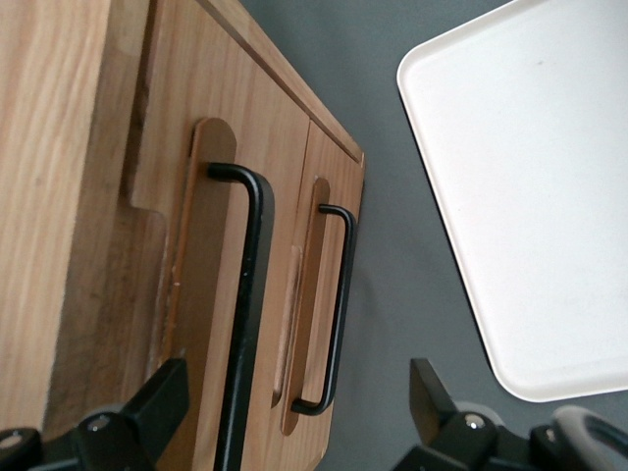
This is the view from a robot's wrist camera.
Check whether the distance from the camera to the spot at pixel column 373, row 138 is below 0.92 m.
Yes.

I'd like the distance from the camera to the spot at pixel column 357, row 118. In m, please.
0.452 m.

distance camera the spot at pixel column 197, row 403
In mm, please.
180 mm.

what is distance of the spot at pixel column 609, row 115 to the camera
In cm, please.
36.1 cm.

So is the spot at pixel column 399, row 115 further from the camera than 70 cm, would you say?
No.

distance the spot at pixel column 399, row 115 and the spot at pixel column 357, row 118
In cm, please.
5.0 cm.

